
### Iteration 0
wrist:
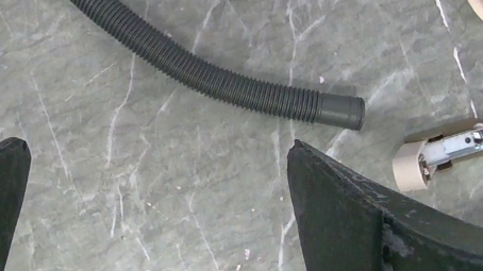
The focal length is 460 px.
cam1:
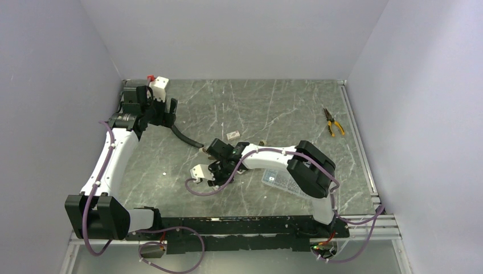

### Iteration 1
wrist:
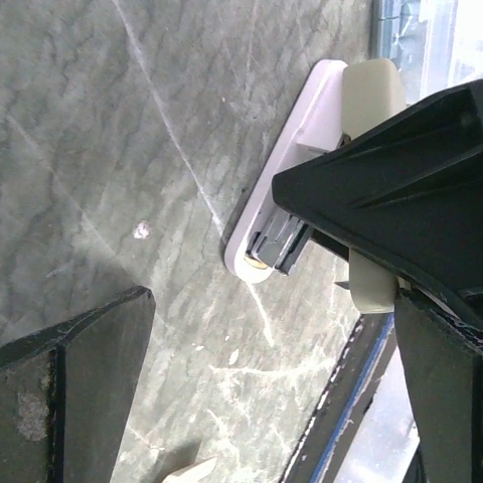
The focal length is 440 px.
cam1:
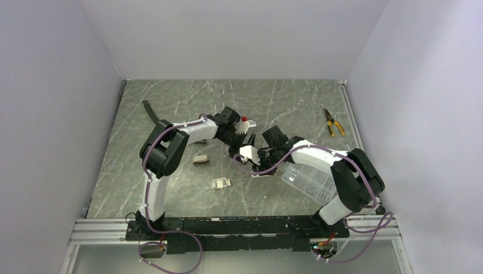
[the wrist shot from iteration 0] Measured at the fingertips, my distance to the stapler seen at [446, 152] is 26.4 cm.
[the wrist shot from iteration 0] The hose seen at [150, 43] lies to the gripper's left.
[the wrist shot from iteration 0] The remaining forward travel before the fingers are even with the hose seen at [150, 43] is 16.3 cm.
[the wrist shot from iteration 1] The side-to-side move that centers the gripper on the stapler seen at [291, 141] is 0.6 cm right.
